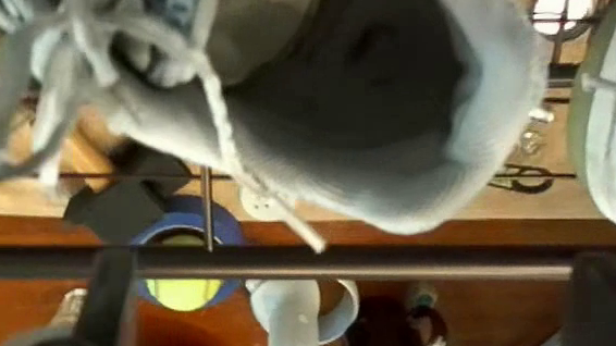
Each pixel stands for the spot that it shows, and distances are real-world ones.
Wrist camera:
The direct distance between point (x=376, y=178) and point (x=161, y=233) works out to 19 inches.
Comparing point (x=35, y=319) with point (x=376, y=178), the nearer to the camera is point (x=376, y=178).
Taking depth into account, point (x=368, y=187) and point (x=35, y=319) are 24 inches apart.
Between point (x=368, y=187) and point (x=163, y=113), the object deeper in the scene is point (x=368, y=187).
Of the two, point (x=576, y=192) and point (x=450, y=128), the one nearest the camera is point (x=450, y=128).
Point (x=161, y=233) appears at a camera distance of 26 inches.
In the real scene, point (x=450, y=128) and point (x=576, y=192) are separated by 20 inches, point to point.
